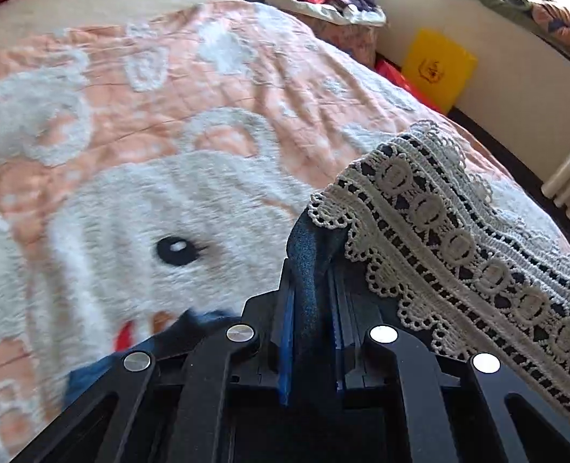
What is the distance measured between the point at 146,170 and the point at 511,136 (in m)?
1.570

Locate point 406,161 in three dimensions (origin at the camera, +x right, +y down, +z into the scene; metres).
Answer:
(0.043, -0.025, 0.112)

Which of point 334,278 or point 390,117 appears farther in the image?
point 390,117

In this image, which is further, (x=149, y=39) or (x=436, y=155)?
(x=149, y=39)

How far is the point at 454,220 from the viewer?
105mm

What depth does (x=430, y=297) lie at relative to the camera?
0.102 m

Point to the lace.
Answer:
(499, 267)

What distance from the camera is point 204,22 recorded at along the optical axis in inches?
17.53

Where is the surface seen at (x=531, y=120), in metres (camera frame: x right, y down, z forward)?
(1.103, -0.465, 1.125)

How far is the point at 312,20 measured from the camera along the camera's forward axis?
118.0 centimetres

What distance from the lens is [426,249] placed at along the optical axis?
0.107m

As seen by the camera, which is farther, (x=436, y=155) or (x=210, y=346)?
(x=436, y=155)

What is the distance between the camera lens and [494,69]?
3.796ft

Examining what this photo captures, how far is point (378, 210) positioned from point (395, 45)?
1.710m

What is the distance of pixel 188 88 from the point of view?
33.2 centimetres

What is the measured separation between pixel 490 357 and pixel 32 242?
0.256 metres

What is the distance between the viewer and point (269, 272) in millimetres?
222

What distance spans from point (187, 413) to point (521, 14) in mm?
1651
